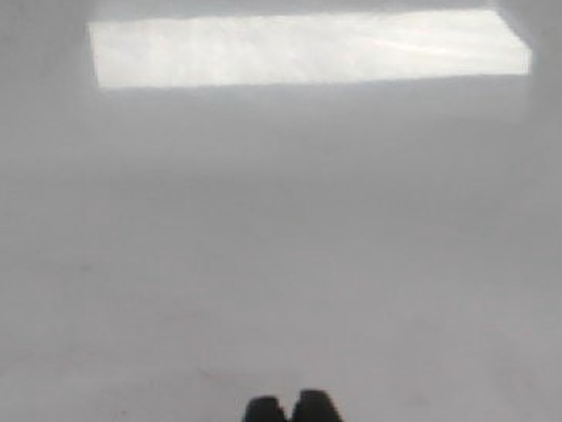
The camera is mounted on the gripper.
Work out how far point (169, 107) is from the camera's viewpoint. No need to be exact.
17cm
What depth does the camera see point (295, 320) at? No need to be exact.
16cm
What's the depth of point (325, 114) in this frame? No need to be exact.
17cm
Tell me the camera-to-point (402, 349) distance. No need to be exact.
16cm
